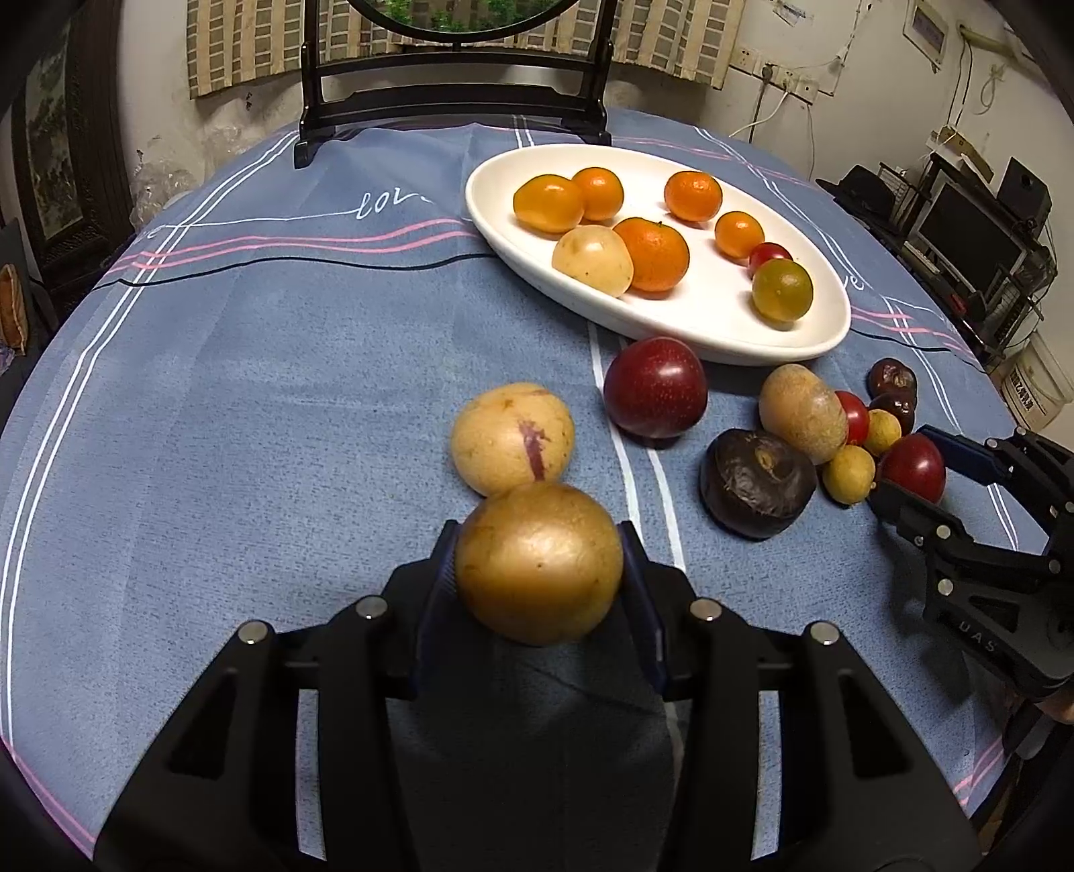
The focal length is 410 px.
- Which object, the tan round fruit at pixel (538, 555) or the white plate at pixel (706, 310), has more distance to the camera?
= white plate
